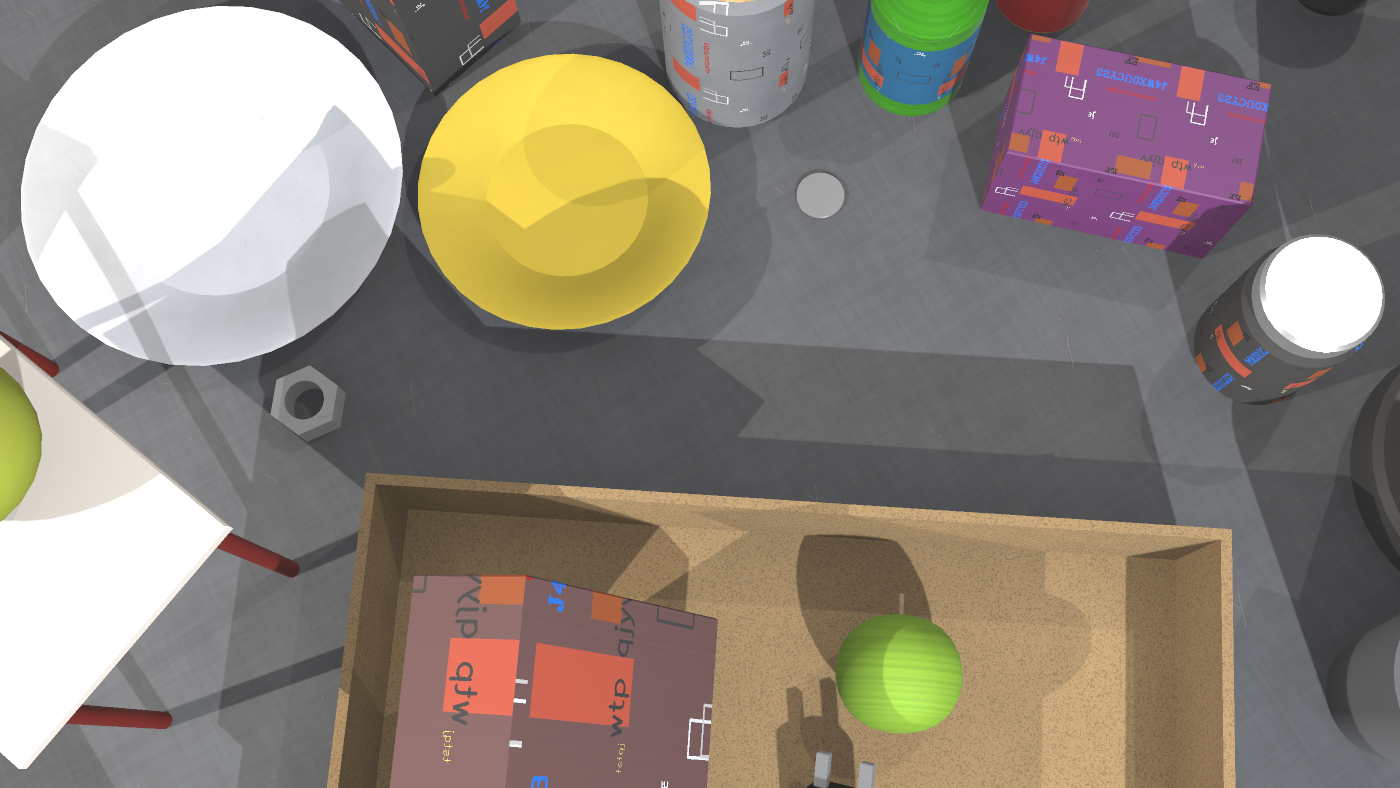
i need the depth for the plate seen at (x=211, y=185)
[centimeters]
81 cm.

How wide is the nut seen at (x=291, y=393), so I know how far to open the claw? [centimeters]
4 cm.

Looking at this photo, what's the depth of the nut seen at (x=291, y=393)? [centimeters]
78 cm.

